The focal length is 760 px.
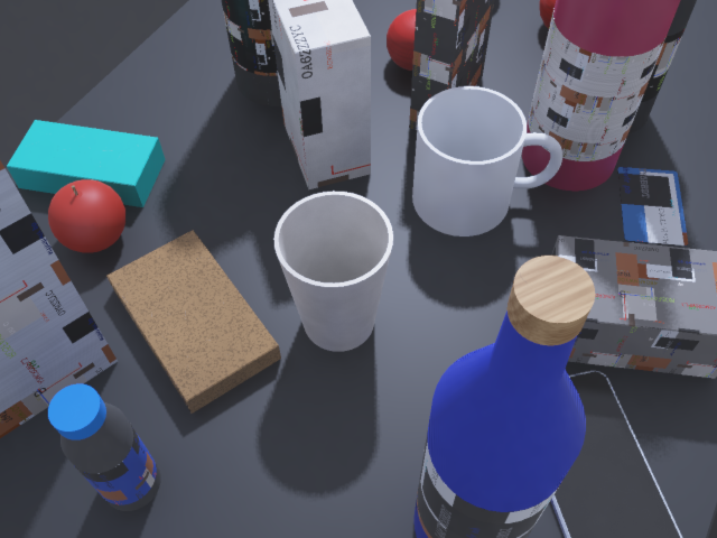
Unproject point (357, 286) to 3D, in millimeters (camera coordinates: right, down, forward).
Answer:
(0, 12, 518)

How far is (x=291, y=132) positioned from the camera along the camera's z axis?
715mm

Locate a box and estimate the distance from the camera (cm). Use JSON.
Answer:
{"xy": [194, 319], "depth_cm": 60.4}

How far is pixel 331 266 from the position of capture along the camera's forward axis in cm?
61.5

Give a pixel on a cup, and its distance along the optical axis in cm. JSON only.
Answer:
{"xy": [335, 254], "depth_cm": 60.5}

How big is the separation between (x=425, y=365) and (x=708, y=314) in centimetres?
21.1

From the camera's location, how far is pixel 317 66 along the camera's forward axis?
59.3 cm

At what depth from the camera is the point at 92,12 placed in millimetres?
2322

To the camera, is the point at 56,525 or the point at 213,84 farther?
the point at 213,84

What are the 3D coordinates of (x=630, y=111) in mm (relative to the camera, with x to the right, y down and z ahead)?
(224, -130, 633)

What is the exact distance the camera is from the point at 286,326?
2.052ft

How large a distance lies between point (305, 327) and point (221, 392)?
0.08 meters

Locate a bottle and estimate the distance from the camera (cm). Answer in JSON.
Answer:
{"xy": [508, 414], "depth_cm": 33.7}

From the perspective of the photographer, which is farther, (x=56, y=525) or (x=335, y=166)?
(x=335, y=166)

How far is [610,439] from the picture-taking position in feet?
1.83

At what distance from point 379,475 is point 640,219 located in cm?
33.1

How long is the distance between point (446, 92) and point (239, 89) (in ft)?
0.80

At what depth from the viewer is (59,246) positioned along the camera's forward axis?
26.55 inches

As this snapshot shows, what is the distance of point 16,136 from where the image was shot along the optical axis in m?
2.03
